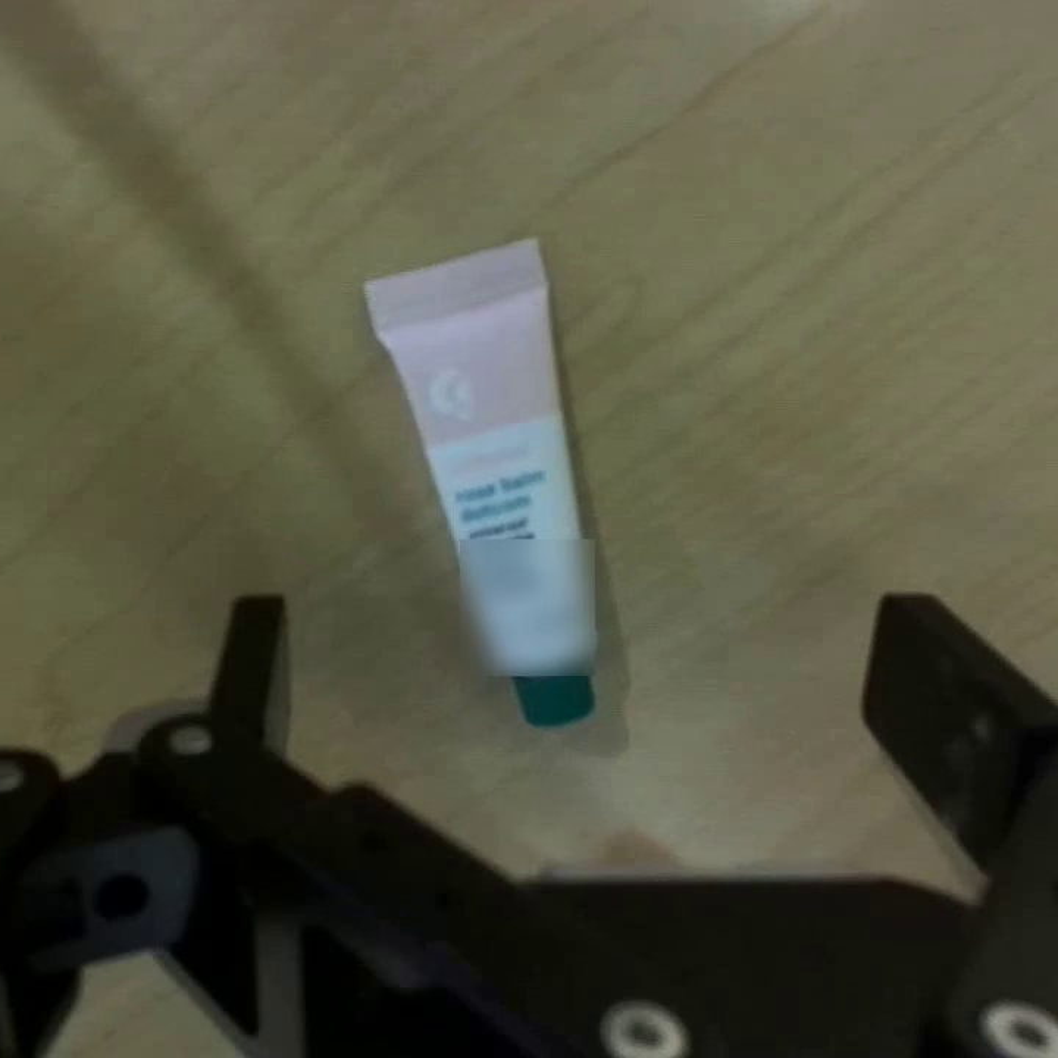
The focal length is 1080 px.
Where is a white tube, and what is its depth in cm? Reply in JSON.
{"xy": [481, 398], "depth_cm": 15.0}
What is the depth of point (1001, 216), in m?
0.153
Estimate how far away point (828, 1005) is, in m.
0.082
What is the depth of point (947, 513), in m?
0.168
